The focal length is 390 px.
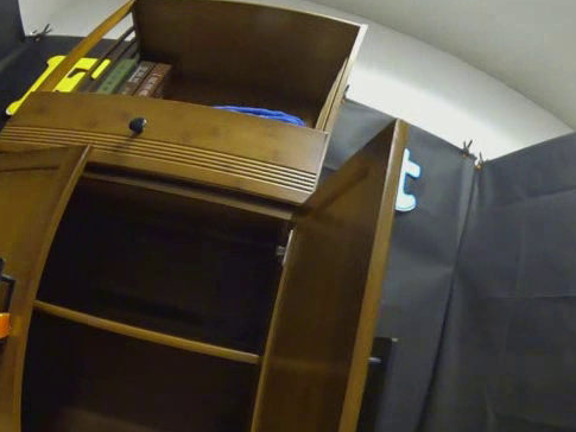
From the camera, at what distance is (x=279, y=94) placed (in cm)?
105.5

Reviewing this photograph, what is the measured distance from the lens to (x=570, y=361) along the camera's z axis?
0.630 meters

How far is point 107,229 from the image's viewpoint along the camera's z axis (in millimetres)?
811

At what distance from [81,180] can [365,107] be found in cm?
112.2

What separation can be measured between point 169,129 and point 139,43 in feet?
1.995

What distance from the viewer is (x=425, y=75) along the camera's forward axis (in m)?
2.100

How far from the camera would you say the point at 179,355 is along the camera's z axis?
2.459 ft

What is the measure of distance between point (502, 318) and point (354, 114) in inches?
37.67

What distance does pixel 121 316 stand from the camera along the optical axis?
75.1 cm

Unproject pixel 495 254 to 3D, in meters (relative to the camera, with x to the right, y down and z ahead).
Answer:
(0.650, 0.115, 1.068)

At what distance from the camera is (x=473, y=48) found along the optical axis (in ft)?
6.921

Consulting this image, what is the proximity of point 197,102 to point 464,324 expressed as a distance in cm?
110.1

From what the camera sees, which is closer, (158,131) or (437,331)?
(158,131)

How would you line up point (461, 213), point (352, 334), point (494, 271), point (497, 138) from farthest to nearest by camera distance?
point (497, 138) > point (461, 213) > point (494, 271) > point (352, 334)

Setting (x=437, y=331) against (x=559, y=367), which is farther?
(x=437, y=331)

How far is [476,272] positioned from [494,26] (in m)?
1.863

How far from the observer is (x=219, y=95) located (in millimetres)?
1039

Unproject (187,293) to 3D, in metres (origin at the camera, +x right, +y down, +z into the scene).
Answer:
(-0.222, 0.181, 0.792)

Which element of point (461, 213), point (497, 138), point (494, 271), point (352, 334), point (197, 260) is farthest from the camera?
point (497, 138)

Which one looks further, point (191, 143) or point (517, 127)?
point (517, 127)

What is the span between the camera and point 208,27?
0.865 meters

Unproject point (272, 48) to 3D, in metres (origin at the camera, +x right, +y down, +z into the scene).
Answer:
(-0.058, -0.496, 0.902)

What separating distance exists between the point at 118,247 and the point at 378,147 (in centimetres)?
69.5
